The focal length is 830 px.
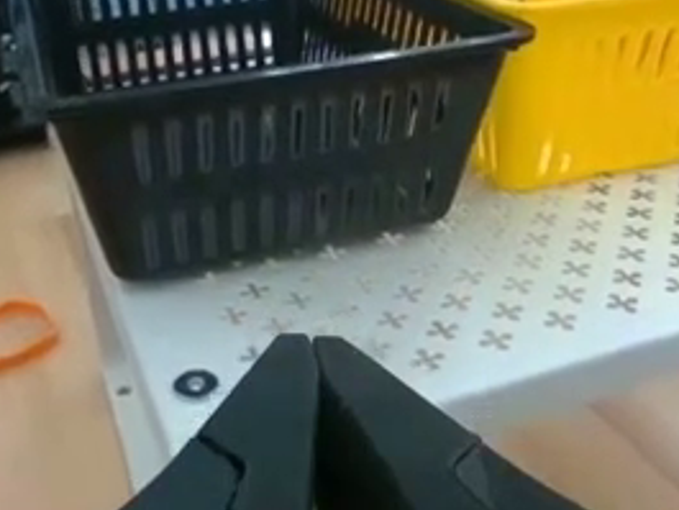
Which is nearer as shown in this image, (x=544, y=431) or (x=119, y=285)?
(x=119, y=285)

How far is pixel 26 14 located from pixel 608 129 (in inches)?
6.91

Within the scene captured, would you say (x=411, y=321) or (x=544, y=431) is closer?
(x=411, y=321)

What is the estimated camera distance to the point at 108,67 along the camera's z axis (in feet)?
0.962

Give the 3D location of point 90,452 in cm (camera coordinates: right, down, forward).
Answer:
(-10.4, 8.2, 33.9)

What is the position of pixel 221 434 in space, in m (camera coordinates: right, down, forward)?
(-0.011, 0.016, 0.075)

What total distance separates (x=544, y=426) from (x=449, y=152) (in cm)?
19.3

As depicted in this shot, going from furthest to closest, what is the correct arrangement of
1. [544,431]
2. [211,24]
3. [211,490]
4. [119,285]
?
[544,431] → [211,24] → [119,285] → [211,490]

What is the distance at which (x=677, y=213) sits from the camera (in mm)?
226

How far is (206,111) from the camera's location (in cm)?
16.9

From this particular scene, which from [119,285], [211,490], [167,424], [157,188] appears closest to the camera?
[211,490]

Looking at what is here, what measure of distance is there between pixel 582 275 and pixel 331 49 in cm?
13.5

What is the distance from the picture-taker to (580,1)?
0.197 meters

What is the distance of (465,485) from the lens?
0.069 meters

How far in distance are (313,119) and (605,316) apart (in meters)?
0.076

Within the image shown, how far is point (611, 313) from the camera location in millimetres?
188

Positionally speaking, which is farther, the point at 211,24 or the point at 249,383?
the point at 211,24

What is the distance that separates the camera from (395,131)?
18.7cm

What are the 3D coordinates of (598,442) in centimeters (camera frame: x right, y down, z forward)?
(10.2, 7.4, 34.7)

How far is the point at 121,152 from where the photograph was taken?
0.168m

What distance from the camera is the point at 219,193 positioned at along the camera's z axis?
0.183 m

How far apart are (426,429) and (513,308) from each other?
0.115 m
